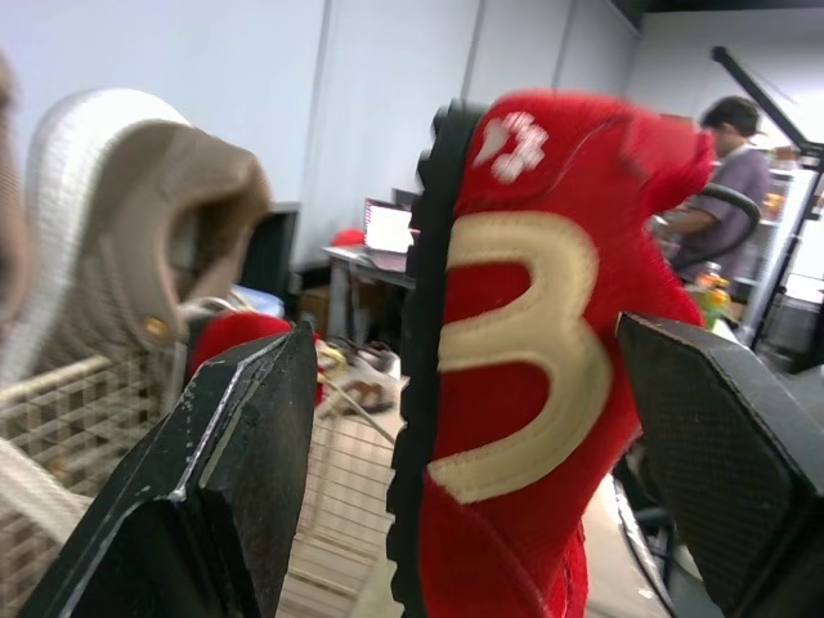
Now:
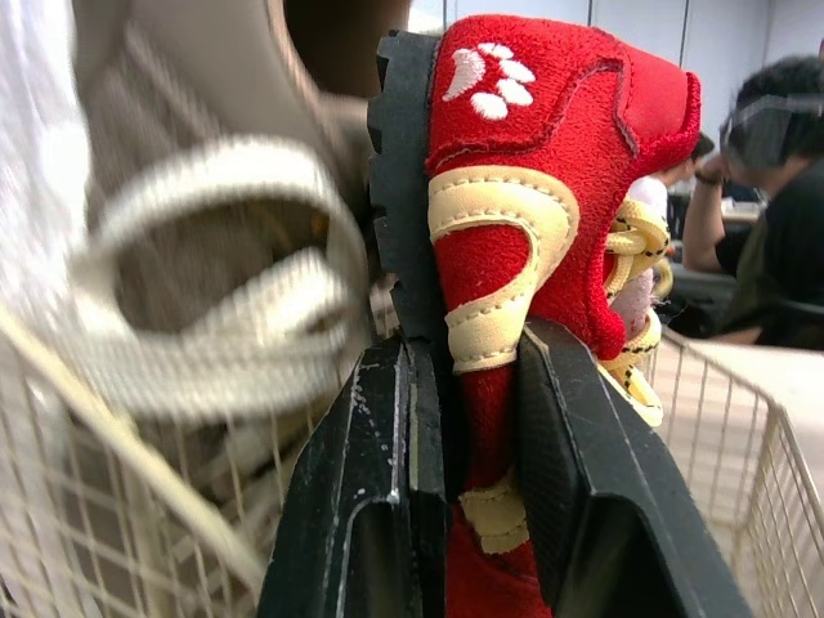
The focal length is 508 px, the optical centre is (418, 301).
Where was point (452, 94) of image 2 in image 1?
moved
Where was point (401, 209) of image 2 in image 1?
moved
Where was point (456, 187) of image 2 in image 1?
moved
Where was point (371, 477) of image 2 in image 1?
on the gripper
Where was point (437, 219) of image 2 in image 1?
moved
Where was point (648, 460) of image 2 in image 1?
on the gripper
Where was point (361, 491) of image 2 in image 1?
on the gripper
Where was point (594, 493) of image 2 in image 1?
on the gripper
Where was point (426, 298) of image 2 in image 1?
moved
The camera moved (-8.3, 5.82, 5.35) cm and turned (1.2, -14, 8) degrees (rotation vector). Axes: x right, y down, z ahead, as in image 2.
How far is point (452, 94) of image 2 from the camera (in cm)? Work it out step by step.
Match in image 1: it moved, so can't triangulate
Depth ≈ 8.6 cm
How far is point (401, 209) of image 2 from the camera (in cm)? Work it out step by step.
Match in image 1: it moved, so can't triangulate
Depth ≈ 9.2 cm
